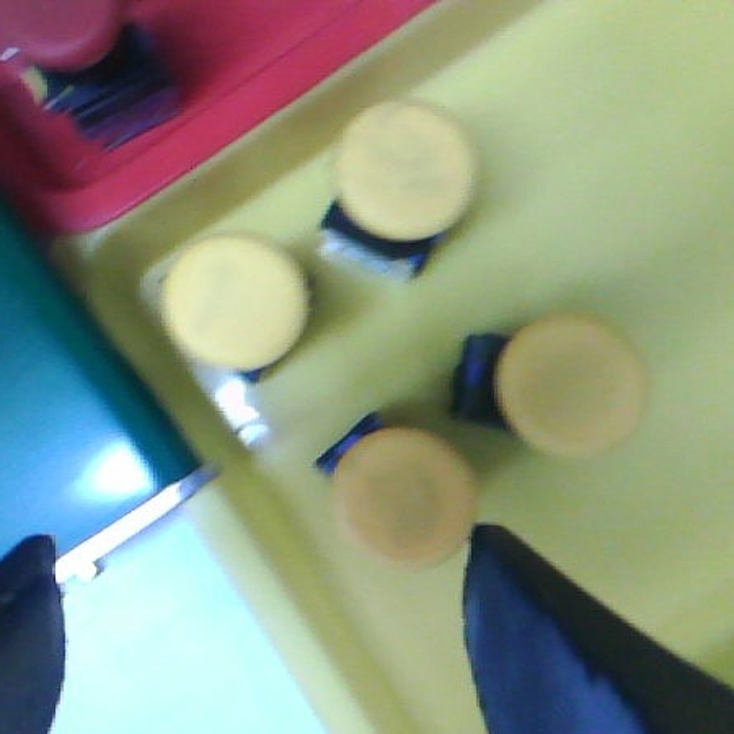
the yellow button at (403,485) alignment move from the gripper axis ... right 0.036 m, then down 0.032 m
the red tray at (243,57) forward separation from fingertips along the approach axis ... 0.207 m
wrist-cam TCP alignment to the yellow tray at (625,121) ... right 0.127 m, then up 0.055 m
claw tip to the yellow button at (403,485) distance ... 0.102 m
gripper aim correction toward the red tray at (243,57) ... left 0.007 m, then up 0.076 m
